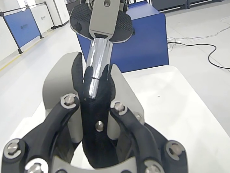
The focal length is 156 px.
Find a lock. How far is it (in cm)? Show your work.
Position in the image: (99, 52)
Edge pixels: (90, 98), (103, 38)
Size in pixels = sqrt((103 - 90)^2 + (98 - 38)^2) = 61 px
Physical size: about 5.0 cm
Distance = focal length * physical size / size in pixels = 156 * 5.0 / 61 = 12.8 cm
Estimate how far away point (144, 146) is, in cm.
7.0
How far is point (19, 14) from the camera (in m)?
4.569
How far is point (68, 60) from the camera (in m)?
0.118
